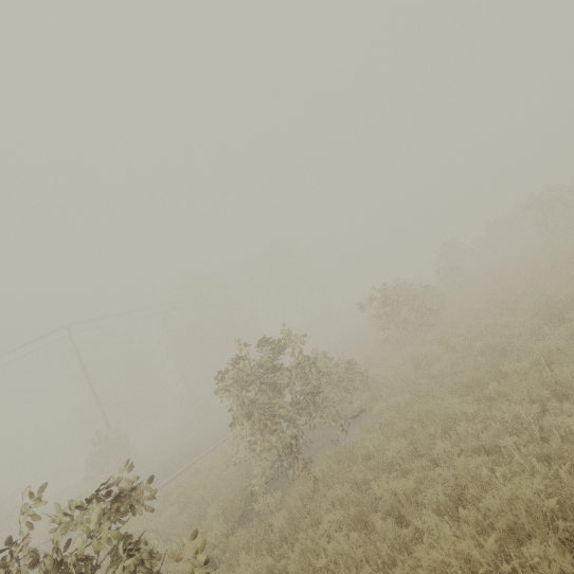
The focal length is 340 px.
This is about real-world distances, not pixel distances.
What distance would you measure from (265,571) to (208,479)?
6.65 metres

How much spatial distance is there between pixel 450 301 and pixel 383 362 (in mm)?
7615

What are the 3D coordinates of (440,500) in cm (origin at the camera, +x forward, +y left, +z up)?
(510, -218, -307)

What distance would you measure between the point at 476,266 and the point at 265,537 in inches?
1265

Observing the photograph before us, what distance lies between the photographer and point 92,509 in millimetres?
3753

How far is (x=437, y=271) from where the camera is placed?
25.4 meters

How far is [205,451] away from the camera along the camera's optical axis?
644 inches

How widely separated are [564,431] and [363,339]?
17.8 metres

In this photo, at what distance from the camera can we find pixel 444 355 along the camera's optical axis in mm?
10511

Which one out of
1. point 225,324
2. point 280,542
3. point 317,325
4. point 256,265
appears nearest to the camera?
point 280,542

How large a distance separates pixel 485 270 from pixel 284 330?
74.1 ft

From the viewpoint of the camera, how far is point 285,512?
6.65m

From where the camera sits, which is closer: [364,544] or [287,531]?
[364,544]

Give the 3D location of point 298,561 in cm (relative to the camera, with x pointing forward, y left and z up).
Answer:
(516, -15, -407)

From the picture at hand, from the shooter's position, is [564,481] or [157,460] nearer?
[564,481]

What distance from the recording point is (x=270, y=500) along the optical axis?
717 centimetres

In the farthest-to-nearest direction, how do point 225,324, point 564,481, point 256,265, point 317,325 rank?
point 256,265 → point 317,325 → point 225,324 → point 564,481

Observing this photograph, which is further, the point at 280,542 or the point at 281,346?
the point at 281,346

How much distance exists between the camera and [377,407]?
971 cm

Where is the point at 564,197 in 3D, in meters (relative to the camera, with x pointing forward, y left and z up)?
(22.10, -17.40, 5.63)
